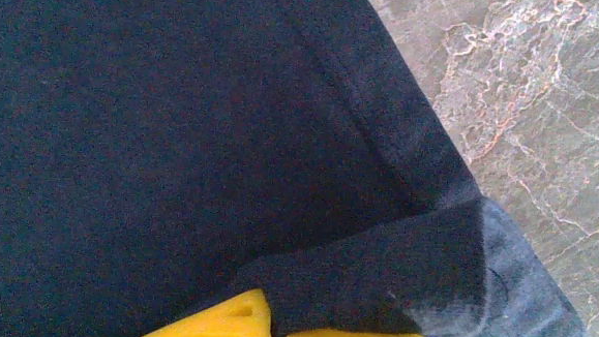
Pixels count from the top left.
For alignment with the navy cloth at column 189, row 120, how much vertical motion in the tool frame does the gripper need? Answer in a sentence.
=> To bring the jaws onto the navy cloth vertically in the wrist view, the gripper should travel 23 mm up.
So is the navy cloth left of the fingers, or right of them? Answer in a sentence.
=> To line up with the navy cloth, the gripper must shift left.
camera to the navy cloth distance pls
Answer in a sentence.
=> The distance between the lens and the navy cloth is 137 mm.
